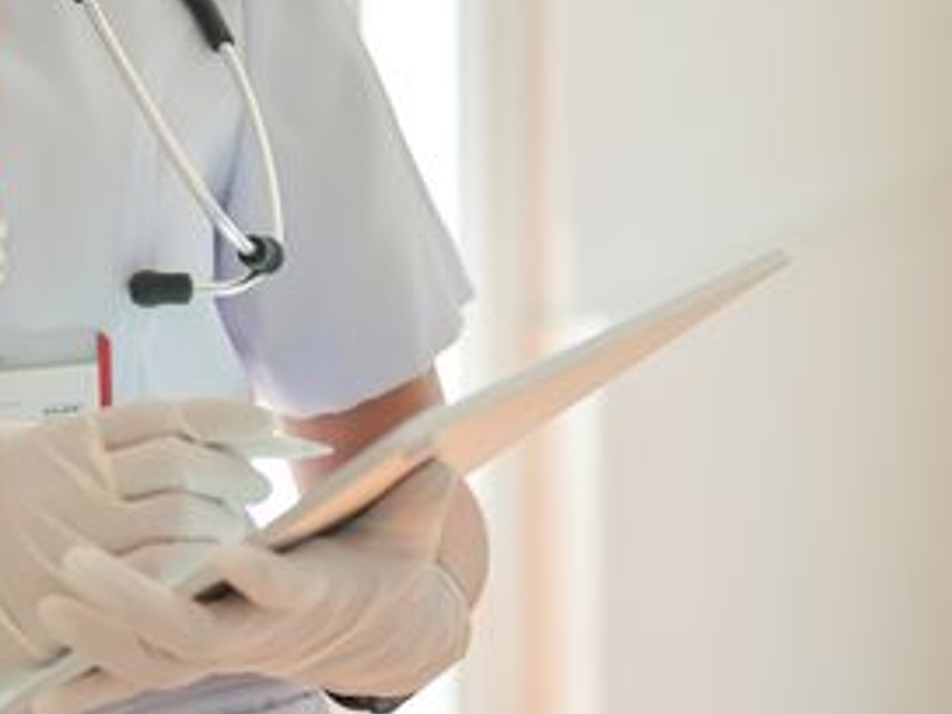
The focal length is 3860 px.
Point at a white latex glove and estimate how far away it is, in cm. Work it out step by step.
Position in the image: (274, 610)
Edge pixels: (64, 642), (481, 575)
Size in pixels = √((481 − 64)² + (642 − 575)²) = 422 px
Actual size ≈ 13.4 cm
Distance from the camera = focal length × actual size / size in pixels = 3860 × 13.4 / 422 = 122.6 cm
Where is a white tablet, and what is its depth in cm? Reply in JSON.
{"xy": [404, 456], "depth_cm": 111.9}
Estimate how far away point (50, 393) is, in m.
1.330
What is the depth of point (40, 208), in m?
1.335
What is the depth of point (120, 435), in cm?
122.5
